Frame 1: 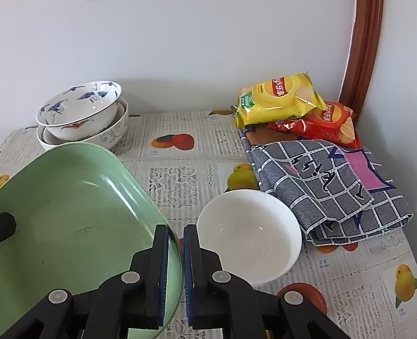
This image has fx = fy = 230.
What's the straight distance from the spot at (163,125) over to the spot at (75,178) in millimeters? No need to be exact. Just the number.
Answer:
361
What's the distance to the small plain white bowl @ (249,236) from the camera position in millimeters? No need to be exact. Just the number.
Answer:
300
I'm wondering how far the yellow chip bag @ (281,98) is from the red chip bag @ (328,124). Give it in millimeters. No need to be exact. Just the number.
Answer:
111
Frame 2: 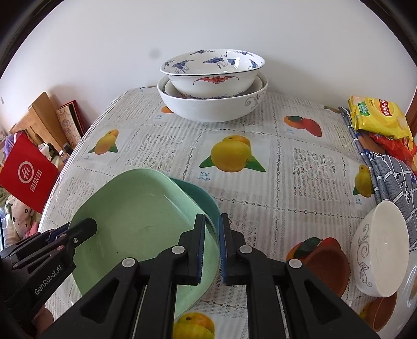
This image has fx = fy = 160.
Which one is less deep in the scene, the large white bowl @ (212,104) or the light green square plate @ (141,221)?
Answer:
light green square plate
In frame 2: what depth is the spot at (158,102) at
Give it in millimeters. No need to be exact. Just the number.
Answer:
322
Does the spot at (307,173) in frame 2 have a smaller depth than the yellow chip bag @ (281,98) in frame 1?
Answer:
yep
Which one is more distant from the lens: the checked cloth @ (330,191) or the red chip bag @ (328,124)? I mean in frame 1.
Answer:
red chip bag
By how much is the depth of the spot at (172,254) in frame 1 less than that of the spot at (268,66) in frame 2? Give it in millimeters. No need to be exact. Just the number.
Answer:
169
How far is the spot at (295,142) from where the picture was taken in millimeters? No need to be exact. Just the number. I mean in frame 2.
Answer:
233
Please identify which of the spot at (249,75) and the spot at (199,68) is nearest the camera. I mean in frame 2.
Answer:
spot at (249,75)
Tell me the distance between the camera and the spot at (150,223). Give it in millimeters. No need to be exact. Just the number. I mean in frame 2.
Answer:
145
